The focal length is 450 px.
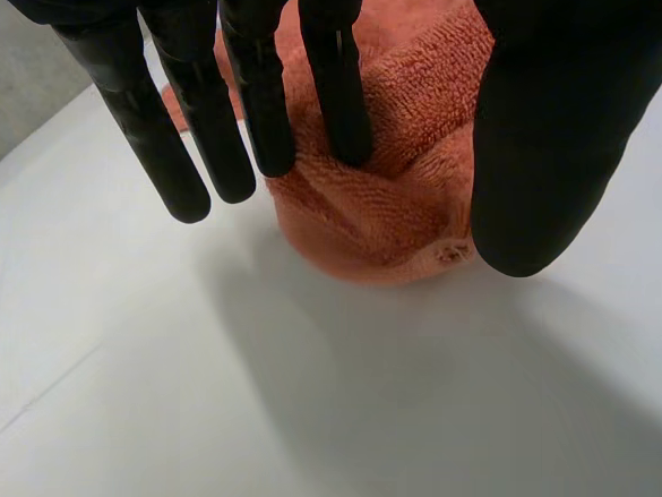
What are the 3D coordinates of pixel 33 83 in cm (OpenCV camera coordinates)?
(-40.3, -22.4, 59.1)

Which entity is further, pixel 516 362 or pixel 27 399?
pixel 27 399

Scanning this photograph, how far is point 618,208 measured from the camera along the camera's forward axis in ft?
0.49

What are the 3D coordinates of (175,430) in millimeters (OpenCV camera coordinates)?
(-57, 68, 163)

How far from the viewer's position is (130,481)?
0.16 meters

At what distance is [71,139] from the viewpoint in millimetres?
461

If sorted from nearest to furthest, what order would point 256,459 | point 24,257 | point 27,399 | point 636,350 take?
1. point 636,350
2. point 256,459
3. point 27,399
4. point 24,257

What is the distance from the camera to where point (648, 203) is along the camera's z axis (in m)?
0.15

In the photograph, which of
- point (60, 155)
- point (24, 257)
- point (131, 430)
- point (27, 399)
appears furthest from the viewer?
point (60, 155)

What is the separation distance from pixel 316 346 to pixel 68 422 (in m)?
0.12

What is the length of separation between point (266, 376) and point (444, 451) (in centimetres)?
6.5

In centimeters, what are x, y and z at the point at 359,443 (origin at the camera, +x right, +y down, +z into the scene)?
(0.9, 6.0, 13.7)

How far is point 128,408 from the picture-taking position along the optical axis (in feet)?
0.58

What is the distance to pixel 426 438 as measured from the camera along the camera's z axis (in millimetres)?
131

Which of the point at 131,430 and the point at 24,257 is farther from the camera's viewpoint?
the point at 24,257

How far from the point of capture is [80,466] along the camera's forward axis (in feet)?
0.56

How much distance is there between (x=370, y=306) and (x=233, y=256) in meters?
0.07

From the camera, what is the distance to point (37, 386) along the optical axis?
21.1 cm

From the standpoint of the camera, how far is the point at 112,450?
0.17 metres

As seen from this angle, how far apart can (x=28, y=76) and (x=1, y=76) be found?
0.099ft

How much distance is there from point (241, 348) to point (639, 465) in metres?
0.13

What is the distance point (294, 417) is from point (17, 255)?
0.29 metres

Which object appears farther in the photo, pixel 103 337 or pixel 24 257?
pixel 24 257
